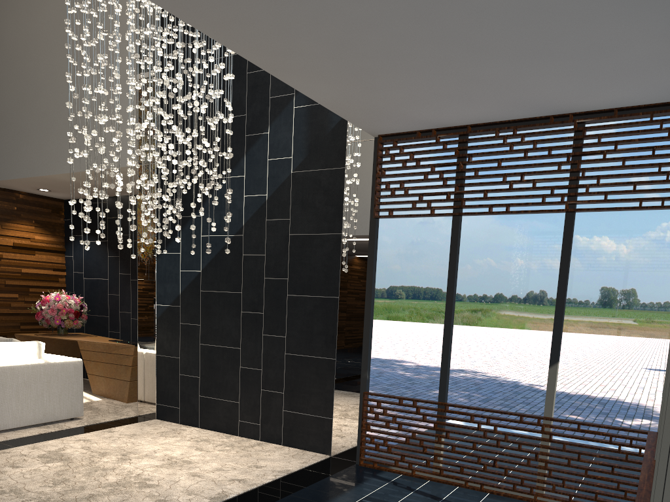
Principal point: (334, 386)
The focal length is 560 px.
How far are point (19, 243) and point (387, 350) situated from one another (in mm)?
6424

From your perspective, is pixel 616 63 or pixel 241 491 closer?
pixel 616 63

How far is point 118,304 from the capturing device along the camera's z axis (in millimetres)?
8473

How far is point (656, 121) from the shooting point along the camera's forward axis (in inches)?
143

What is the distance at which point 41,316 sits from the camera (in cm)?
809

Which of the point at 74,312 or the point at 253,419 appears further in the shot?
the point at 74,312

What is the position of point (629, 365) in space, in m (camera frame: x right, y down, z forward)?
(2.06, -0.14, 3.94)

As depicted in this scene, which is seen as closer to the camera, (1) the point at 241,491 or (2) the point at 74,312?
(1) the point at 241,491

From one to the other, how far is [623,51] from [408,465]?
316 centimetres

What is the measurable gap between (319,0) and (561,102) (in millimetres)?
1903

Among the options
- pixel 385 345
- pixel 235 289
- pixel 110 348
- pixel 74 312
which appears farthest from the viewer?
pixel 74 312

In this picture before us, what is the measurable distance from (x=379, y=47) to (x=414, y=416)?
2.77 metres

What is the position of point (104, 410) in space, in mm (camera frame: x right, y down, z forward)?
(-2771, 286, 6778)

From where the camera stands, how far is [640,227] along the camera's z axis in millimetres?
3820

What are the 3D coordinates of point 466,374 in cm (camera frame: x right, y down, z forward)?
(106, -10, 454)

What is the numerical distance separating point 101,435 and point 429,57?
4441 millimetres

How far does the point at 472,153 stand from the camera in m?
4.23

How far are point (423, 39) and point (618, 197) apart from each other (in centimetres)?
184

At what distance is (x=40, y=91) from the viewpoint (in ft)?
22.5

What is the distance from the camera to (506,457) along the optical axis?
4.45 meters

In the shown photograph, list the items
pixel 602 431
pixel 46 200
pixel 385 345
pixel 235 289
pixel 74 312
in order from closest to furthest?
1. pixel 602 431
2. pixel 385 345
3. pixel 235 289
4. pixel 74 312
5. pixel 46 200

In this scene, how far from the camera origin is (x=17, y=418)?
5612 millimetres

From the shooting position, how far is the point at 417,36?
2.88 m
